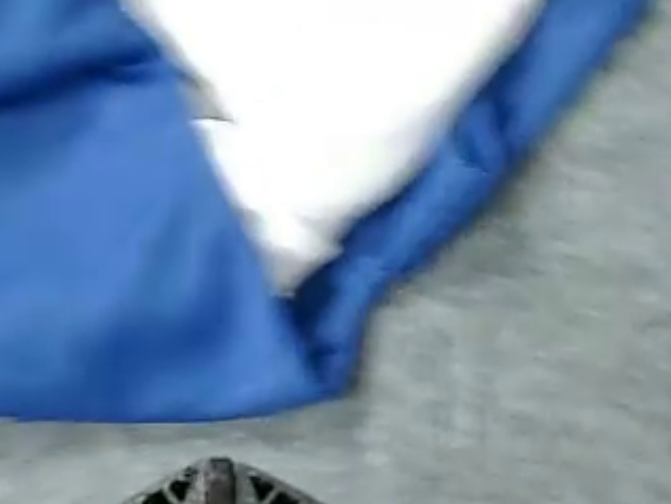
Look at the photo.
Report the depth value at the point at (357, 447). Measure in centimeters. 26.4
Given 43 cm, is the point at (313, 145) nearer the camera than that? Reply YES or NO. YES.
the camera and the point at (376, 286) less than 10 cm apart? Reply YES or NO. NO.
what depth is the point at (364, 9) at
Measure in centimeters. 26.7
